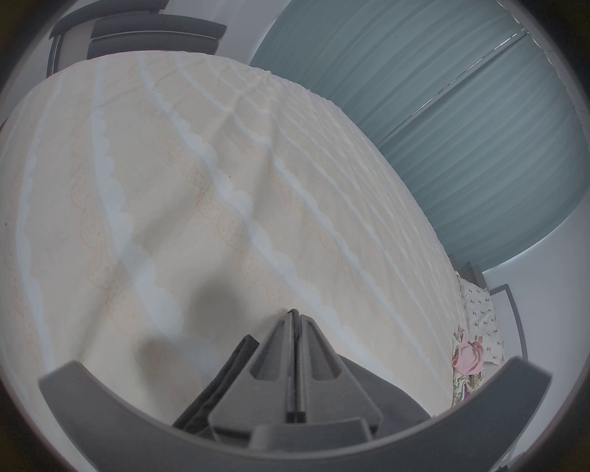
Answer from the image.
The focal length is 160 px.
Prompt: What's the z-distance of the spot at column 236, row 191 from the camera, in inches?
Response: About 4.7 inches

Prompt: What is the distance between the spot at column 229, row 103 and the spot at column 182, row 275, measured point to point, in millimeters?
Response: About 240 millimeters

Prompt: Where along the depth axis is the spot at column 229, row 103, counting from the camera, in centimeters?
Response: About 18.0 centimeters

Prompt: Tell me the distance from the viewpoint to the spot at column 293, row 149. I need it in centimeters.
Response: About 20.5 centimeters

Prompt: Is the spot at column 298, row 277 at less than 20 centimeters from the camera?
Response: Yes

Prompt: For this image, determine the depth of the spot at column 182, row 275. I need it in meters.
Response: About 0.076 meters

